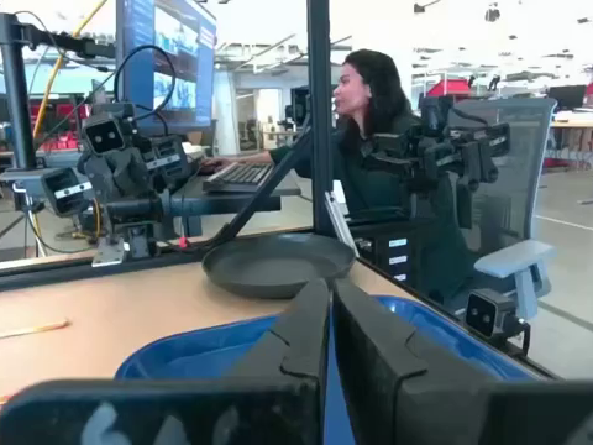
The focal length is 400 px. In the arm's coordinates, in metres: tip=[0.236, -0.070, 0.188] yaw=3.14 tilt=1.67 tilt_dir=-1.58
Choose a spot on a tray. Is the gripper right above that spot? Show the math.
Tray: pixel (195, 354)
Where the gripper would land: below the picture
Gap right in the picture ≈ -0.133 m
Gap up in the picture ≈ 0.317 m
Picture right, in the arm's axes = (cos(yaw), sin(yaw)) = (cos(3.14), sin(3.14)) = (-1.000, 0.002)
Picture up, in the arm's axes = (-sin(yaw), cos(yaw)) = (-0.002, -1.000)
Move = gap right * picture right + gap up * picture up = -0.133 * (-1.000, 0.002) + 0.317 * (-0.002, -1.000) = (0.132, -0.317) m
Goal = tip + move = (0.236, -0.070) + (0.132, -0.317) = (0.368, -0.387) m
Distance to move = sqrt(0.132^2 + (-0.317)^2) = 0.343 m
Lined up (within 0.02 m)? 0.343 >= 0.02, so no
